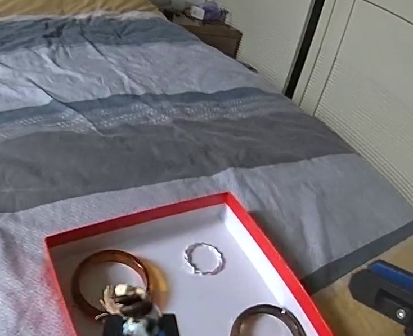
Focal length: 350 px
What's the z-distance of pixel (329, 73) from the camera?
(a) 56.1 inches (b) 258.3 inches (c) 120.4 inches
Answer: a
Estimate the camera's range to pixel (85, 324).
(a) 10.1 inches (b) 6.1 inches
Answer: a
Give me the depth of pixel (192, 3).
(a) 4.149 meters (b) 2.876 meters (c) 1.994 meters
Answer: c
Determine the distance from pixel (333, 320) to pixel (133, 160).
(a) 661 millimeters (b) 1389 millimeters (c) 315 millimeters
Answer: c
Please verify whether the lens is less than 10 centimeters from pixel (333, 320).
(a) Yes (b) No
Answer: b
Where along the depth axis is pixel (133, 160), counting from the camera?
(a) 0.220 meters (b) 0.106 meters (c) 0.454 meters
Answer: c
